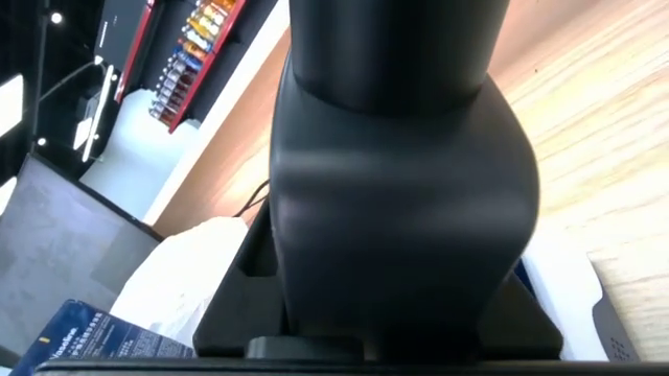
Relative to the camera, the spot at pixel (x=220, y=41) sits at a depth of 203.6 centimetres.
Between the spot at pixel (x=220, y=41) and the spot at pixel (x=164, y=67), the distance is 55.2 centimetres.
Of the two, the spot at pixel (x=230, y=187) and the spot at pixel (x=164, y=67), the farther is the spot at pixel (x=164, y=67).
